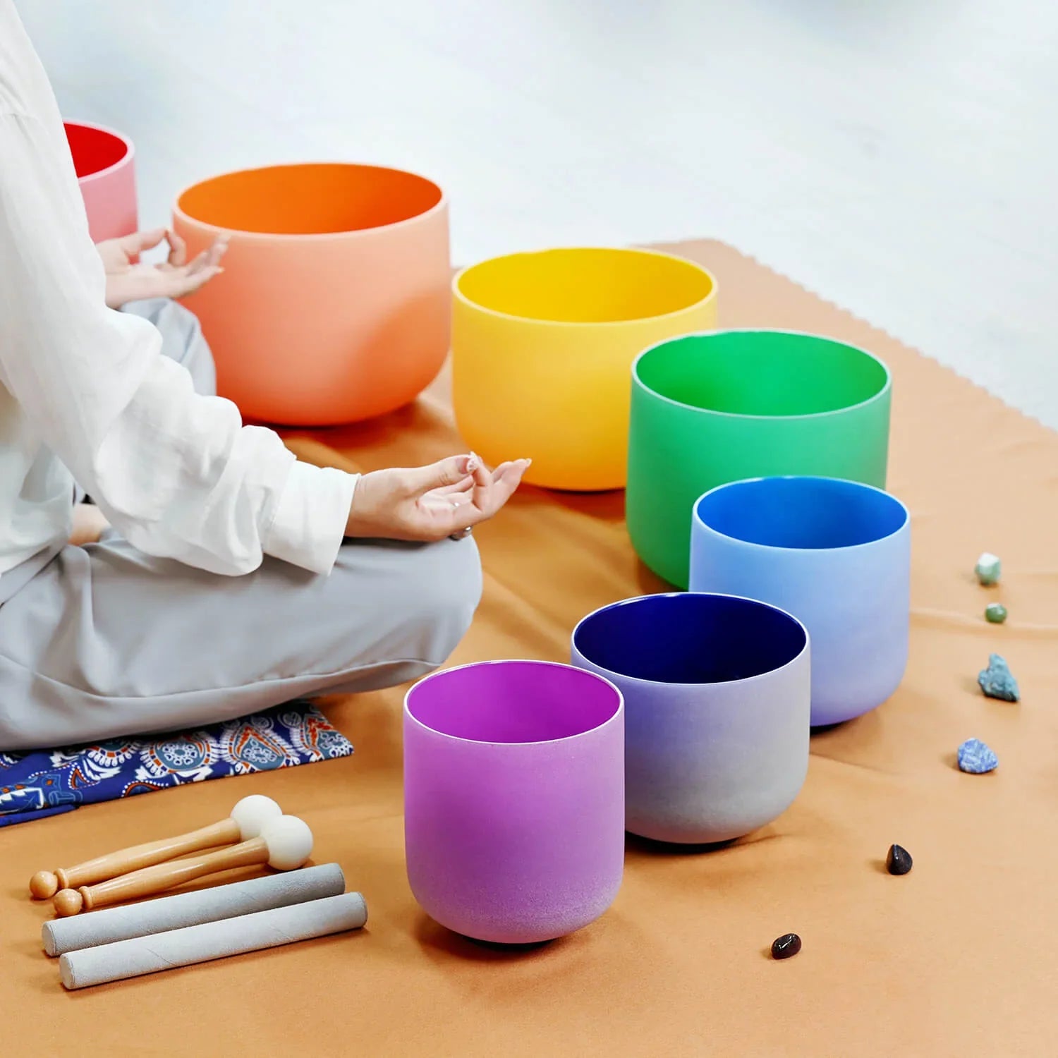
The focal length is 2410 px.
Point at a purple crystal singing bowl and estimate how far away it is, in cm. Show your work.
Pixel: (514, 799)
Opposite edges: (512, 661), (516, 943)
Apparent size = sqrt((516 - 512)^2 + (943 - 661)^2) = 282 px
Real size ≈ 20.4 cm
Depth = focal length * real size / apparent size = 2410 * 20.4 / 282 = 174.3 cm
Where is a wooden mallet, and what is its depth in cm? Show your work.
Pixel: (160, 877)
Opposite edges: (56, 907), (310, 835)
Apparent size = sqrt((310 - 56)^2 + (907 - 835)^2) = 264 px
Real size ≈ 20.2 cm
Depth = focal length * real size / apparent size = 2410 * 20.2 / 264 = 184.4 cm
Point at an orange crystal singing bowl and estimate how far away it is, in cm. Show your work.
Pixel: (321, 289)
Opposite edges: (239, 173), (404, 403)
Apparent size = sqrt((404 - 239)^2 + (403 - 173)^2) = 283 px
Real size ≈ 30.5 cm
Depth = focal length * real size / apparent size = 2410 * 30.5 / 283 = 259.7 cm
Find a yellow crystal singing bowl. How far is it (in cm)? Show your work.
Pixel: (564, 355)
Opposite edges: (475, 450), (659, 253)
Apparent size = sqrt((659 - 475)^2 + (450 - 253)^2) = 270 px
Real size ≈ 27.9 cm
Depth = focal length * real size / apparent size = 2410 * 27.9 / 270 = 249.0 cm
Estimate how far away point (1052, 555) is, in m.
2.37
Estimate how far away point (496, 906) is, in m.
1.74
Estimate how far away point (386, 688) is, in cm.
209.7
